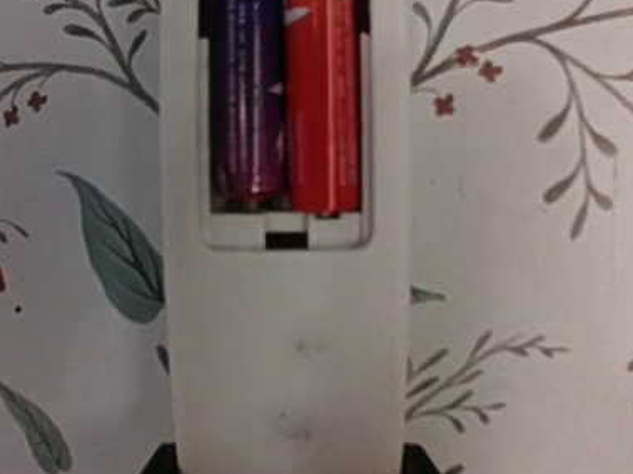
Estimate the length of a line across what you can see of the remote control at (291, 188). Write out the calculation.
Actual span ≈ 3.4 cm
Edges: (163, 190), (408, 188)
Span in the image = √((408 - 163)² + (190 - 188)²) = 245 px
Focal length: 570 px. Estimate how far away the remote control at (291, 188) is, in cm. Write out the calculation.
Depth = focal length · actual span / span in the image = 570 · 3.4 / 245 = 7.9 cm
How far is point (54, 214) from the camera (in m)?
0.103
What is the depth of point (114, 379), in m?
0.103
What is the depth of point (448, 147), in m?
0.096
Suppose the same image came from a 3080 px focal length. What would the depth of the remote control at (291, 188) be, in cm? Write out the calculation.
Depth = focal length · actual span / span in the image = 3080 · 3.4 / 245 = 42.7 cm
